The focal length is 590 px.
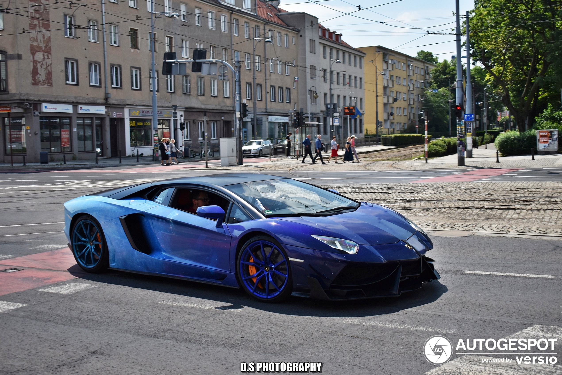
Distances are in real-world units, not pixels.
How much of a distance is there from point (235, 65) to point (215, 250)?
3259 centimetres

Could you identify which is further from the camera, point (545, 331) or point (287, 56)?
point (287, 56)

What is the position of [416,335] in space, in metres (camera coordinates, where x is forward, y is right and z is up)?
(4.37, 1.00, -1.09)

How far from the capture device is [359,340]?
4336mm

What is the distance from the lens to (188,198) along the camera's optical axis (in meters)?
6.36

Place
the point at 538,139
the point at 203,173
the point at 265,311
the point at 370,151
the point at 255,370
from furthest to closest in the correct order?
the point at 370,151, the point at 538,139, the point at 203,173, the point at 265,311, the point at 255,370

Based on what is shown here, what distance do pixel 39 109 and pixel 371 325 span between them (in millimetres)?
38796

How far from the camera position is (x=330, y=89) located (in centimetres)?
7194

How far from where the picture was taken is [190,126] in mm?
54812

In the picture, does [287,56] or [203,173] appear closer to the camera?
[203,173]

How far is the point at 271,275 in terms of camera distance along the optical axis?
542 centimetres

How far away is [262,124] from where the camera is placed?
66.4 m

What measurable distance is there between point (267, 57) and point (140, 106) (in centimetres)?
2294

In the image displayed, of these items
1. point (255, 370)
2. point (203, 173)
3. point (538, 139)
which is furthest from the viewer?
point (538, 139)

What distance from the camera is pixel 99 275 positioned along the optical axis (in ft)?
22.6

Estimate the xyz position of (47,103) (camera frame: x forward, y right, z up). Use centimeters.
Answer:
(3972, -1572, 567)

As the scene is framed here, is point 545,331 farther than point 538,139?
No

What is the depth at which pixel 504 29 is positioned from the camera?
141 feet

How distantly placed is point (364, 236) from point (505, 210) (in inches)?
302

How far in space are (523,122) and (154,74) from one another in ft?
96.5

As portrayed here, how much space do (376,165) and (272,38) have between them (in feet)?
128

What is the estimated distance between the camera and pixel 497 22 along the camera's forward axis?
143 ft

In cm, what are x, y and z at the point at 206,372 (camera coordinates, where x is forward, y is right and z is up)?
(378, -48, -118)
